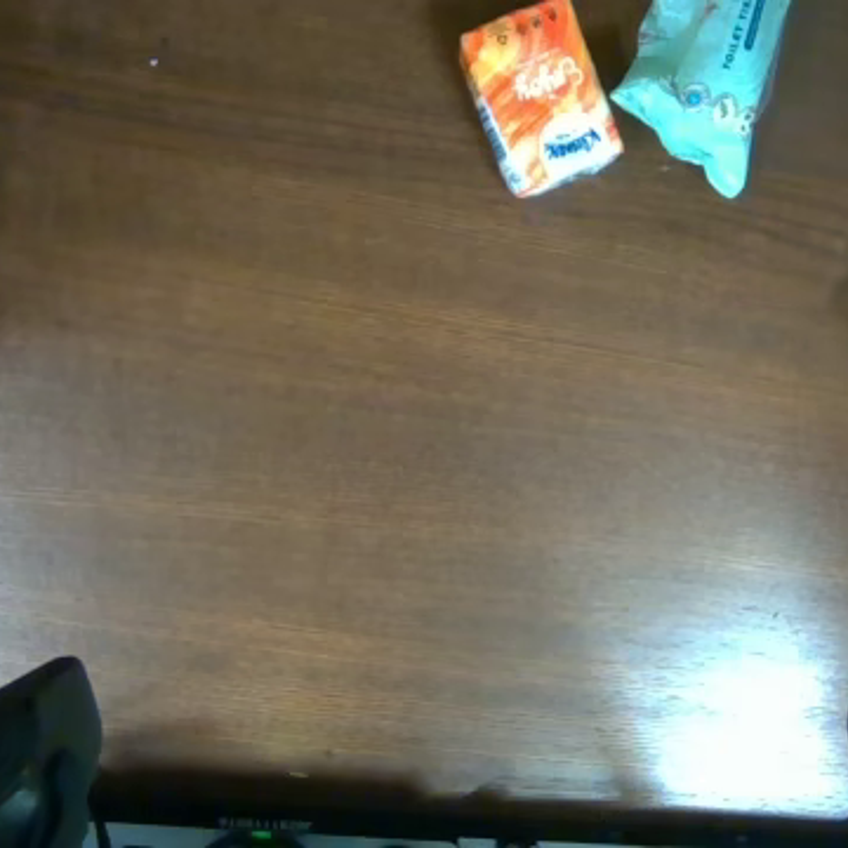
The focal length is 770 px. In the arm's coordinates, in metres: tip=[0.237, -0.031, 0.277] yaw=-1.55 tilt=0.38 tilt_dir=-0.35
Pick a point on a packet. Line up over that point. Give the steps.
Packet: at (696, 85)
Spot straight below the gripper: (392, 434)
Error right in the picture: about 0.130 m
Error up in the picture: about 0.159 m
Picture right, in the arm's axes = (cos(yaw), sin(yaw)) = (cos(-1.55), sin(-1.55)) = (0.021, -1.000)
Picture up, in the arm's axes = (-sin(yaw), cos(yaw)) = (1.000, 0.021)
Move = error right * picture right + error up * picture up = 0.130 * (0.021, -1.000) + 0.159 * (1.000, 0.021) = (0.162, -0.127) m
Target = tip + move = (0.237, -0.031) + (0.162, -0.127) = (0.399, -0.158) m
Distance to move = sqrt(0.162^2 + (-0.127)^2) = 0.206 m
Lined up to begin with (within 0.02 m)? 0.206 >= 0.02, so no
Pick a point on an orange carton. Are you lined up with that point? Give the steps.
Orange carton: at (528, 67)
Spot straight below the gripper: (392, 434)
Error right in the picture: about 0.058 m
Error up in the picture: about 0.168 m
Picture right, in the arm's axes = (cos(yaw), sin(yaw)) = (cos(-1.55), sin(-1.55)) = (0.021, -1.000)
Picture up, in the arm's axes = (-sin(yaw), cos(yaw)) = (1.000, 0.021)
Move = error right * picture right + error up * picture up = 0.058 * (0.021, -1.000) + 0.168 * (1.000, 0.021) = (0.169, -0.054) m
Target = tip + move = (0.237, -0.031) + (0.169, -0.054) = (0.406, -0.085) m
Distance to move = sqrt(0.169^2 + (-0.054)^2) = 0.177 m
Lined up (within 0.02 m)? 0.177 >= 0.02, so no
